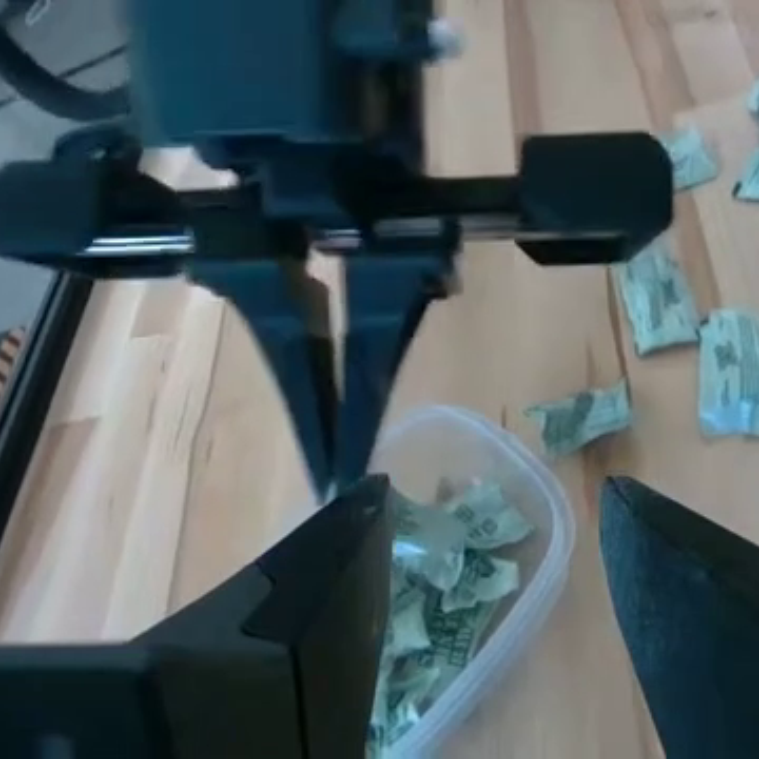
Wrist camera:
Which vertical rule-of-thirds line is the pale green packet at pixel x=652, y=283 nearer to: left or right? Right.
Is a rightward sweep from the image centre the one that risks meeting the pale green packet at pixel x=652, y=283? Yes.
